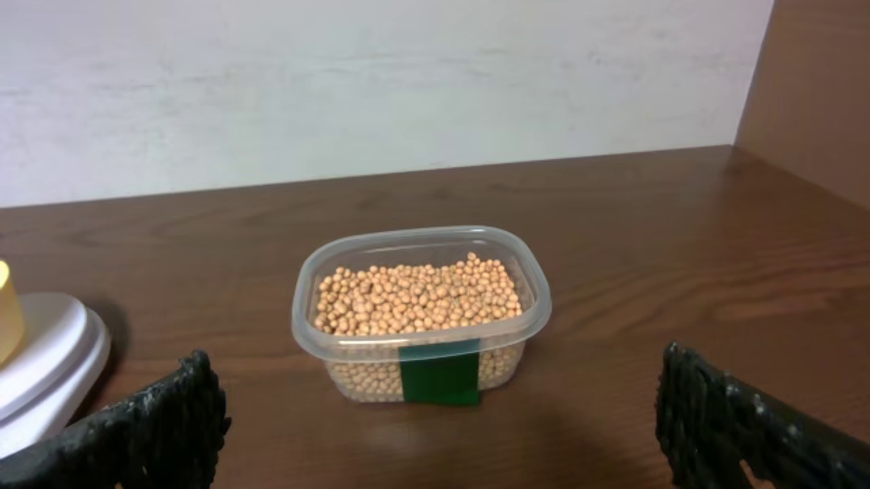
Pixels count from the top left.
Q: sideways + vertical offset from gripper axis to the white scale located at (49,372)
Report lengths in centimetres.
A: 24.7 centimetres to the left / 12.3 centimetres down
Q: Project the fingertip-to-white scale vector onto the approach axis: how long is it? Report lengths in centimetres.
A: about 14.8 centimetres
